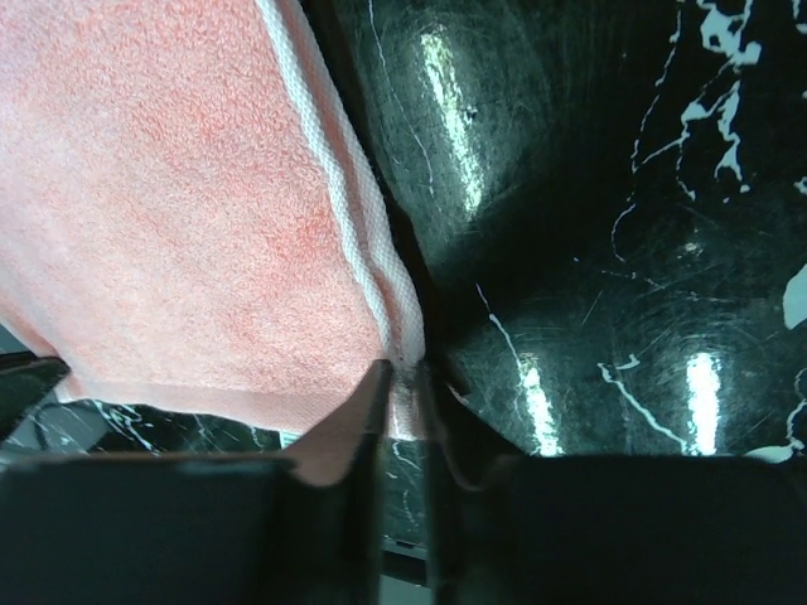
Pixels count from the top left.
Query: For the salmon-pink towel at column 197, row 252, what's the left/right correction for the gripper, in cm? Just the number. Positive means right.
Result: -7
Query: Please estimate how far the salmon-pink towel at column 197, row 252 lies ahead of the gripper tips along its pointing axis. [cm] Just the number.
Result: 3
